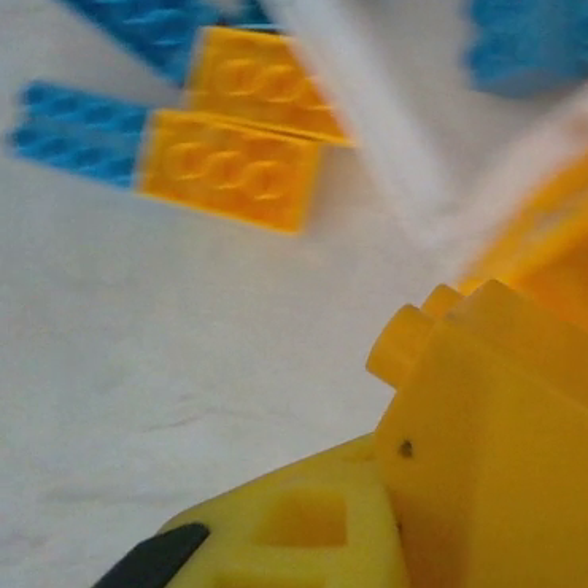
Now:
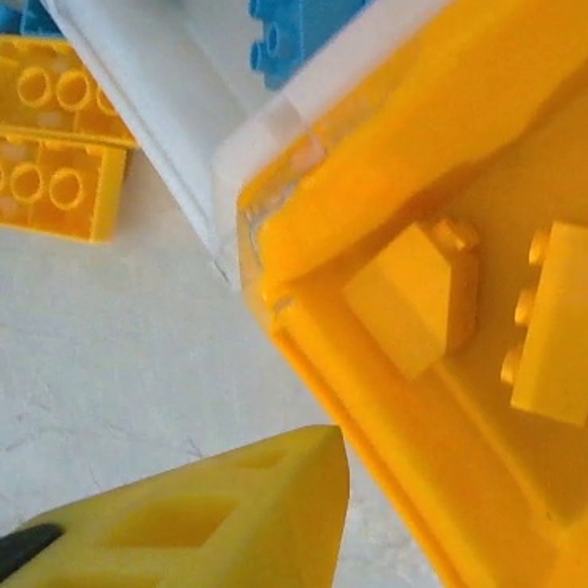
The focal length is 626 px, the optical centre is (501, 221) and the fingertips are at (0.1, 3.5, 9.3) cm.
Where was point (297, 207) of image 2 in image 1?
out of view
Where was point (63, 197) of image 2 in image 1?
[257, 187]
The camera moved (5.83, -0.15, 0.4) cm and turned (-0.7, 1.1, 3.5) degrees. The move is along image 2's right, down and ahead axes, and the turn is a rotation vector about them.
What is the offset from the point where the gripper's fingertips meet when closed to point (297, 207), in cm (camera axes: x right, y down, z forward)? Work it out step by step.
Match in image 1: out of view, so can't triangulate
Estimated depth ≈ 12.9 cm
Right of the camera = (x - centre x) × depth / focal length = (297 - 501) × 12.9 / 626 = -4.2 cm
Down from the camera = (y - centre y) × depth / focal length = (207 - 221) × 12.9 / 626 = -0.3 cm
From the fingertips = (right, down, depth) - fingertips = (-4.2, -0.3, 12.9) - (0.1, 3.5, 9.3) = (-4.3, -3.8, 3.6) cm
Between the fingers? no
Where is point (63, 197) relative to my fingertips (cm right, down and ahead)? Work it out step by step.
Match in image 1: (257, 187)
Lens distortion: small
With the camera's turn undone = (257, 187) rotated by (0.7, -1.1, -3.5) degrees = (241, 194)
Shift in x = 241 - 63 = 178 px
Pixels from centre = 241 - 501 = -260 px
Depth = (focal length × move right - pixels from centre × move ahead) / shift = (626 × 5.83 - (-260) × 0.4) / 178 = (3649.58 - (-104)) / 178 = 3753.58 / 178 = 21.1 cm
Right of the camera = (x - centre x) × depth / focal length = (63 - 501) × 21.1 / 626 = -14.8 cm
Down from the camera = (y - centre y) × depth / focal length = (197 - 221) × 21.1 / 626 = -0.8 cm
From the fingertips = (right, down, depth) - fingertips = (-14.8, -0.8, 21.1) - (0.1, 3.5, 9.3) = (-14.9, -4.3, 11.8) cm
Between the fingers? no
